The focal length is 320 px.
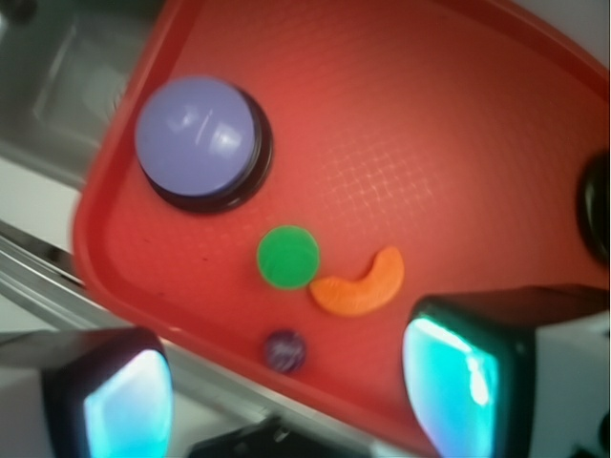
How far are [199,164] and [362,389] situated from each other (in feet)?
0.58

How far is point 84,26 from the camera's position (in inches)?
9.01

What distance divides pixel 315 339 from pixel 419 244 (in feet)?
0.31

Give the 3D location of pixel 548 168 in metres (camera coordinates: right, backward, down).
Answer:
(0.182, -0.208, -0.046)

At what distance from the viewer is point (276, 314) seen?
0.21 m

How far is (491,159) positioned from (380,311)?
129 millimetres

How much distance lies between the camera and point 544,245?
0.21m

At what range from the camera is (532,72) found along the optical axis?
0.21 meters

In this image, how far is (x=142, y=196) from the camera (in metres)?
0.22

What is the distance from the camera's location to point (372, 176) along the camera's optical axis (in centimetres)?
21.1

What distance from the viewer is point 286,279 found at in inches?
5.83

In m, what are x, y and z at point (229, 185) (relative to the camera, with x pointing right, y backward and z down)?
(-0.036, -0.186, -0.028)

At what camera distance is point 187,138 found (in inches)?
7.08

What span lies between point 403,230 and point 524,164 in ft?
0.33

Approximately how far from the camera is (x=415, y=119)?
0.21m

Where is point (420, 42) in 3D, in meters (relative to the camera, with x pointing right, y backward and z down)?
(0.093, -0.216, -0.137)

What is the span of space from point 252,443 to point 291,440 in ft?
0.08

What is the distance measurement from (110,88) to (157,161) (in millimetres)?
98
